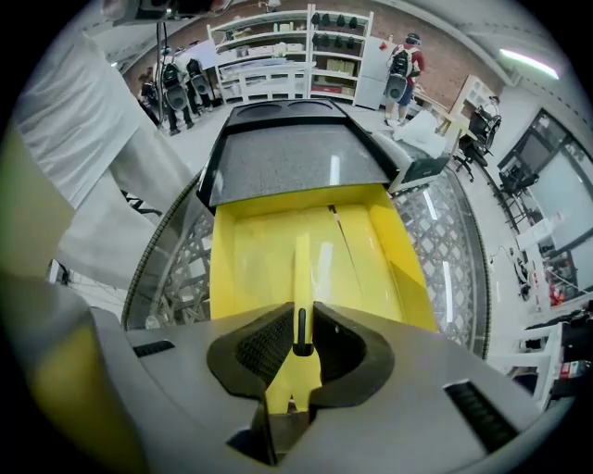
I'm wondering how far the point at (x=273, y=293) is from the point at (x=220, y=168). In mm, please.
Answer: 155 millimetres
Locate an open yellow box with one point. It may not be in the frame, in which case answer "unknown".
Answer: (x=269, y=245)
Can you tell how far the point at (x=355, y=305) is from the camera? In mm, please.
Answer: 139 millimetres
